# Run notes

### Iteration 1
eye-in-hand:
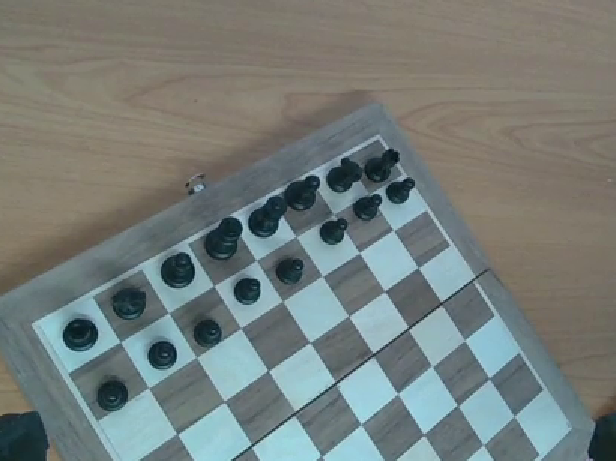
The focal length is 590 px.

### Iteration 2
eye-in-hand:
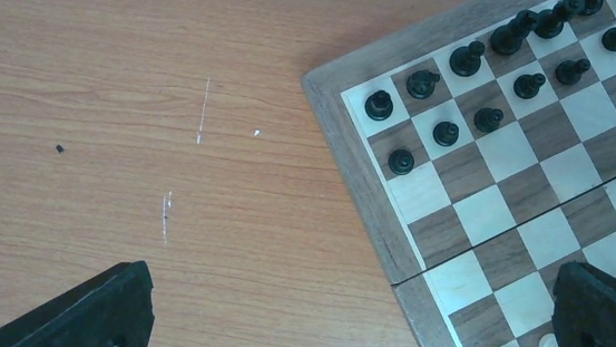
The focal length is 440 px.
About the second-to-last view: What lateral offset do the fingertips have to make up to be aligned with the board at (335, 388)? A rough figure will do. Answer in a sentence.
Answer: The lateral shift required before the jaws line up with the board at (335, 388) is 11 mm right.
